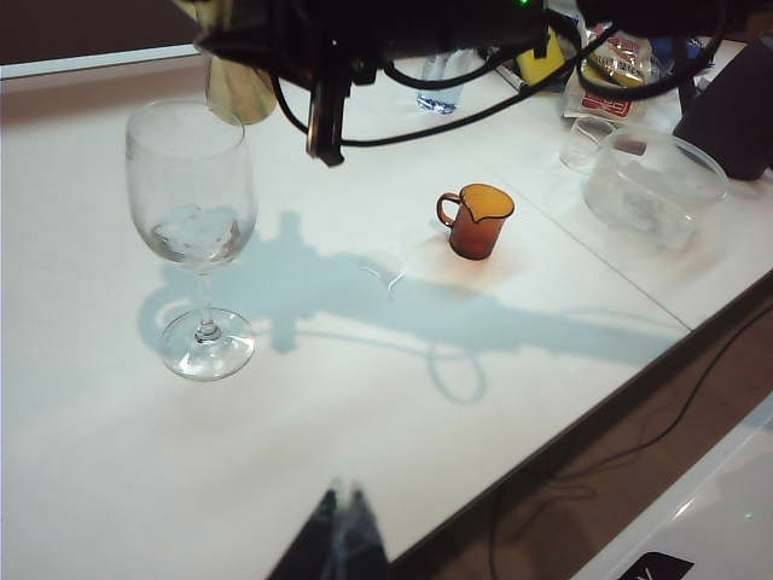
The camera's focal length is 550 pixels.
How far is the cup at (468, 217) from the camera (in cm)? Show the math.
True span ≈ 7.7 cm
Edges: (452, 248), (486, 185)
Apparent span = √((486 - 452)² + (248 - 185)²) = 72 px
Distance = focal length · true span / apparent span = 550 · 7.7 / 72 = 58.8 cm
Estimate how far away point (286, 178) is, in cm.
63.5
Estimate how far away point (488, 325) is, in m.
0.533
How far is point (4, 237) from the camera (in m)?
0.496
